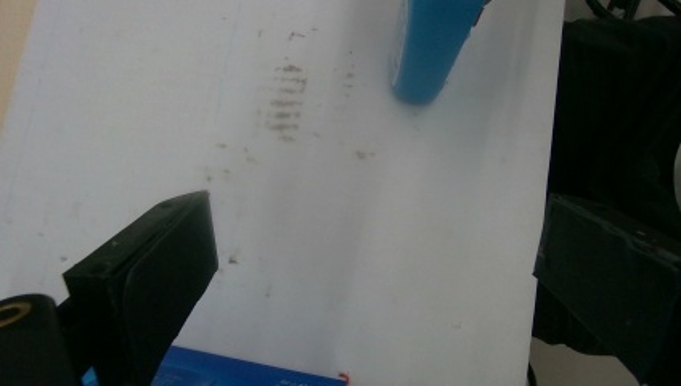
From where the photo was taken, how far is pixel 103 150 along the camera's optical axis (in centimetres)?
32.1

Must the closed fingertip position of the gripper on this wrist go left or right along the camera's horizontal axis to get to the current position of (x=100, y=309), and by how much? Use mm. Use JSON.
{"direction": "left", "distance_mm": 50}

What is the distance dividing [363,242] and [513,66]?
0.679 feet

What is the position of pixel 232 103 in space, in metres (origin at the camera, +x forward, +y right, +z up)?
(0.320, -0.100, 0.082)

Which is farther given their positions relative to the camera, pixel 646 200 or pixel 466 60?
pixel 646 200

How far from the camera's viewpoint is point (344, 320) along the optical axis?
11.48 inches

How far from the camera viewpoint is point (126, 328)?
6.1 centimetres

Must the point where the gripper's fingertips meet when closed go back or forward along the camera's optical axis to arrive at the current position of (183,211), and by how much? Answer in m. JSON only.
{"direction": "back", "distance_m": 0.033}

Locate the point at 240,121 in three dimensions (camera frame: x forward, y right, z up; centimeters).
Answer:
(31.8, -9.2, 6.5)

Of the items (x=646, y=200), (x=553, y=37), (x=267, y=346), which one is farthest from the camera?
(x=646, y=200)

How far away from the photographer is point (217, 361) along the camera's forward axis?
285 mm

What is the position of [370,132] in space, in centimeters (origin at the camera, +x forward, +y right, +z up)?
(31.1, 2.6, 5.4)

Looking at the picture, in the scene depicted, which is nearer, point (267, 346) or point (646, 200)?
point (267, 346)

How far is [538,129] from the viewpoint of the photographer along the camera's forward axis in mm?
305

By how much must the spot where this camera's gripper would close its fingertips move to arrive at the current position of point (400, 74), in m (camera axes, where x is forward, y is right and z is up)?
(0.159, 0.037, 0.100)

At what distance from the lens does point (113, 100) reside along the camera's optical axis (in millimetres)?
326

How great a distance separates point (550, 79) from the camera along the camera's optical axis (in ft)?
1.016

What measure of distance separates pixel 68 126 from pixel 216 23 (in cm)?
16.9

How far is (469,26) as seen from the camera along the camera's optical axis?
0.205 meters

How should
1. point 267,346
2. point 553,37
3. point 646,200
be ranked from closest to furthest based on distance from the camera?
1. point 267,346
2. point 553,37
3. point 646,200

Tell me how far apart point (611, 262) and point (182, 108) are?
0.336 m

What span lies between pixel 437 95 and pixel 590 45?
0.808ft

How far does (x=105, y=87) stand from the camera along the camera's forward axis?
0.328 meters

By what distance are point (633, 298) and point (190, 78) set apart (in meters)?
0.350

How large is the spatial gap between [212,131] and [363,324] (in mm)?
216

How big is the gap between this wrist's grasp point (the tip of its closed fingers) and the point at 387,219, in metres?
0.190
